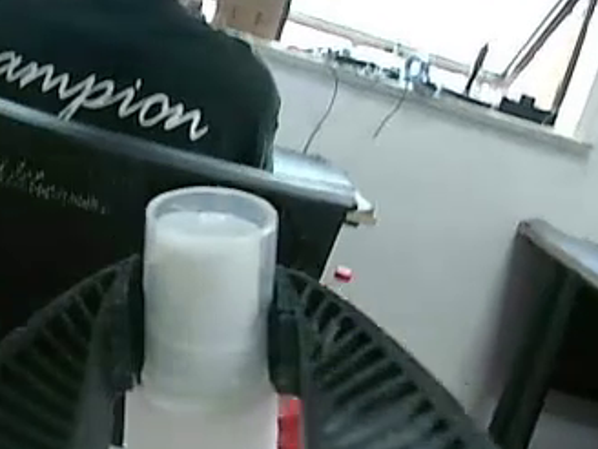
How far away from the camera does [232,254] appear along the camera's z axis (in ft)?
0.414

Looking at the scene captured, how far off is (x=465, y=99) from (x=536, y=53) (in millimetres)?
297

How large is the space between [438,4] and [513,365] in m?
1.069

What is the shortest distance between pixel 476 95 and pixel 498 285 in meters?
0.553

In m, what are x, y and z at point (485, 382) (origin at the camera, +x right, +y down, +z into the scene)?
(0.549, 0.461, 2.522)

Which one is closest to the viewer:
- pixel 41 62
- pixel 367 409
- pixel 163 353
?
pixel 367 409

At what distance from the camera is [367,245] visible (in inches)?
92.62

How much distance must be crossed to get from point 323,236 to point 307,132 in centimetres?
168.7

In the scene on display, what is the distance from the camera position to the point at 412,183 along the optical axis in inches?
91.74

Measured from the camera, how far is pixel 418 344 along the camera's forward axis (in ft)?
8.043

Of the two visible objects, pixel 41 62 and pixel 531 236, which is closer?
pixel 41 62

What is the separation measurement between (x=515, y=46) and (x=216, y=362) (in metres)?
2.443

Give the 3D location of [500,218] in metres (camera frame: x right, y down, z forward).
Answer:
(0.574, -0.021, 2.396)

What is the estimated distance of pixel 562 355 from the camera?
2.315 meters

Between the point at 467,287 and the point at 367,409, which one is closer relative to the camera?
the point at 367,409

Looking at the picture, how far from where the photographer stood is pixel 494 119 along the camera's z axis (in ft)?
7.616

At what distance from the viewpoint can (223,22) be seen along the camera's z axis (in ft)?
7.177

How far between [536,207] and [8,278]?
6.550ft

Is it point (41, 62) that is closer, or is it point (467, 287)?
point (41, 62)

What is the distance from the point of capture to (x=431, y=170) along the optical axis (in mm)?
2330

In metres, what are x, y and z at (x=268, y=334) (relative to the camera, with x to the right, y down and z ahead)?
(-0.005, 0.018, 0.135)

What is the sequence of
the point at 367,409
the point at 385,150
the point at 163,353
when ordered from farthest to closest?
1. the point at 385,150
2. the point at 163,353
3. the point at 367,409

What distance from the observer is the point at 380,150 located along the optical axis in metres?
2.297
